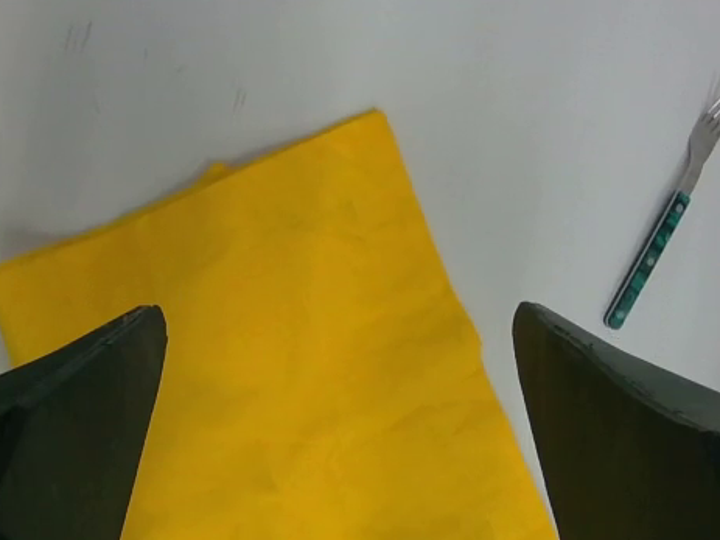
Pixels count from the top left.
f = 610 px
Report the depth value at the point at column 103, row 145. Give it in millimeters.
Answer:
I'd say 323 mm.
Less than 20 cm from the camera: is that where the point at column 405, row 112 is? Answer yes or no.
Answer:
no
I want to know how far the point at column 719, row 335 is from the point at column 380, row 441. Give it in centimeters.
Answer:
Roughly 29.6 cm.
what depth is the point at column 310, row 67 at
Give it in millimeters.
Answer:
Depth: 360 mm.
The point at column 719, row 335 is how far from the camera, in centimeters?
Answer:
Close to 49.6 cm.
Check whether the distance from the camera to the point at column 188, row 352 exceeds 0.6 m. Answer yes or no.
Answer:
no
